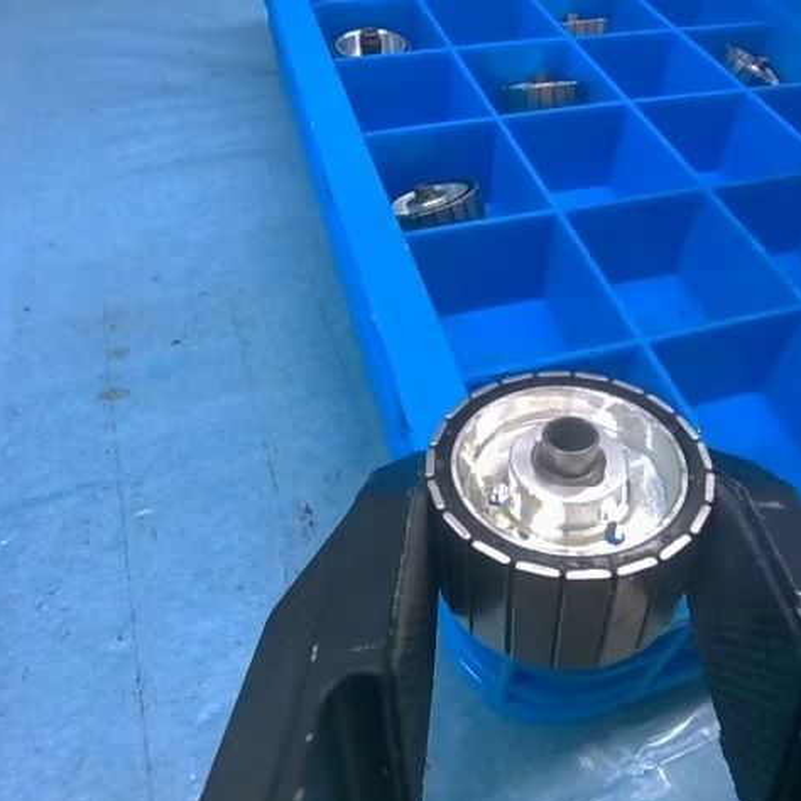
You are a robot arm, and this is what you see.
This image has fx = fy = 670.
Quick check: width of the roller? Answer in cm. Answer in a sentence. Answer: That'd be about 3.3cm.
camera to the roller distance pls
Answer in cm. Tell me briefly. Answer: Around 8.0cm.
